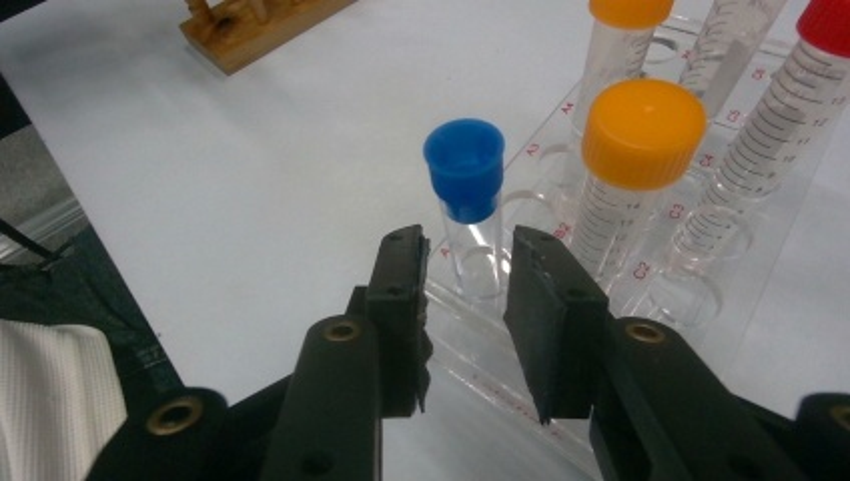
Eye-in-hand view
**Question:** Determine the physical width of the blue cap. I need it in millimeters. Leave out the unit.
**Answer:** 12

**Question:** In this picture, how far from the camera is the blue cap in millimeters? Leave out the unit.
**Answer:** 74

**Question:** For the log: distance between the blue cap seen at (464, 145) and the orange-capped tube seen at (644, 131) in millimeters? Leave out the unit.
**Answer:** 34

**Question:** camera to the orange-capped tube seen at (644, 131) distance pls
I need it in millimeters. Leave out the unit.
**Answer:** 78

